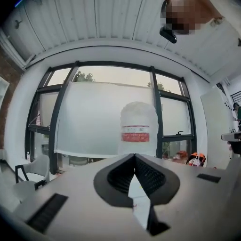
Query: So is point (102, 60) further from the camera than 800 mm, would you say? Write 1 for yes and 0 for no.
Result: 1
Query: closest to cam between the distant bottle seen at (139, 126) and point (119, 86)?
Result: the distant bottle seen at (139, 126)
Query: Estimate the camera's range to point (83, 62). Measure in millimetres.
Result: 1280 mm
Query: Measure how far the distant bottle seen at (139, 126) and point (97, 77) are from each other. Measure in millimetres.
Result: 1338 mm
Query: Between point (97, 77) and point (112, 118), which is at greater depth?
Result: point (97, 77)
